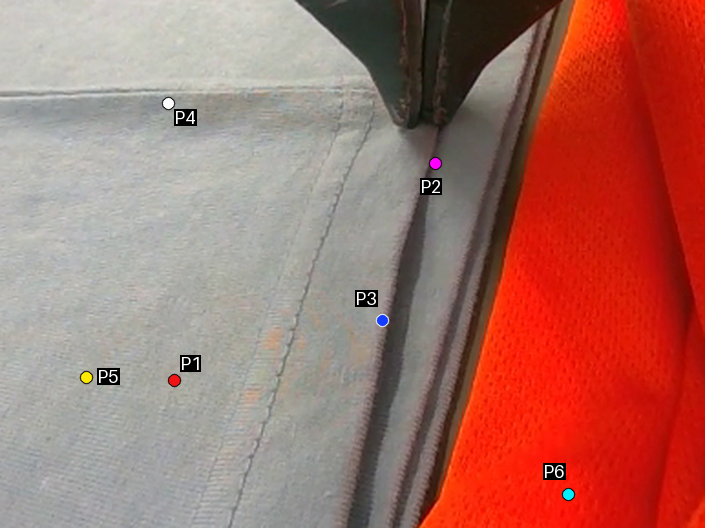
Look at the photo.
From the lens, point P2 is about one hundred thirty-eight millimetres away.
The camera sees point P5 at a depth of one hundred twenty-nine millimetres.
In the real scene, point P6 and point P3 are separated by forty-seven millimetres, point to point.
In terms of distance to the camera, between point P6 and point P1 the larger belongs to point P1.
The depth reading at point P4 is one hundred seventy millimetres.
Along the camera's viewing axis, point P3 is one hundred nineteen millimetres out.
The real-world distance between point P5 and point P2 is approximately seventy-three millimetres.
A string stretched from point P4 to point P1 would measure seventy-four millimetres.
